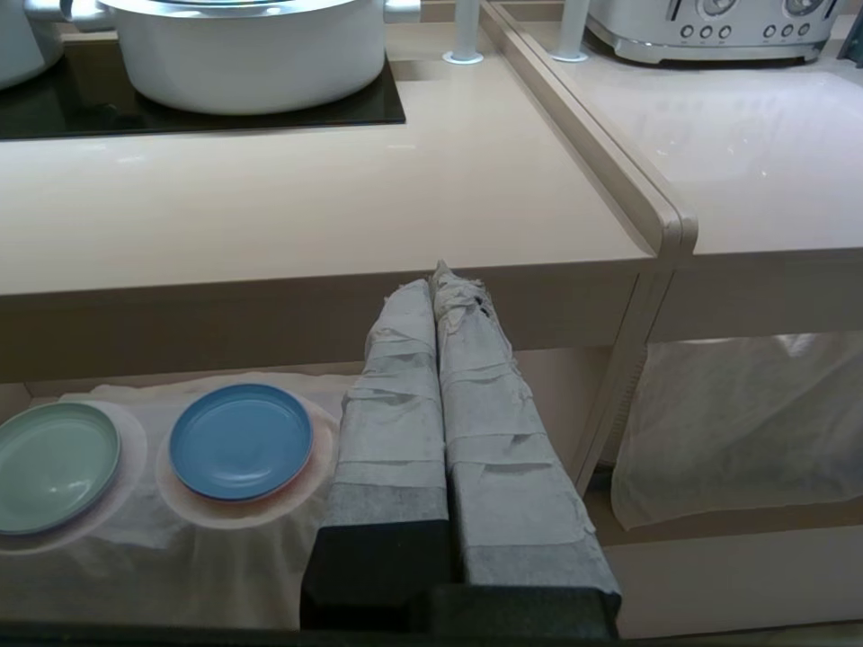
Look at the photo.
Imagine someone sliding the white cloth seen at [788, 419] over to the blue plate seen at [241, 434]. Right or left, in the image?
left

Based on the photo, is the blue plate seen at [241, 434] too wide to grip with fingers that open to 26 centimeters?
no

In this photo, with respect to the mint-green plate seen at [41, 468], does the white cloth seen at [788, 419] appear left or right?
right

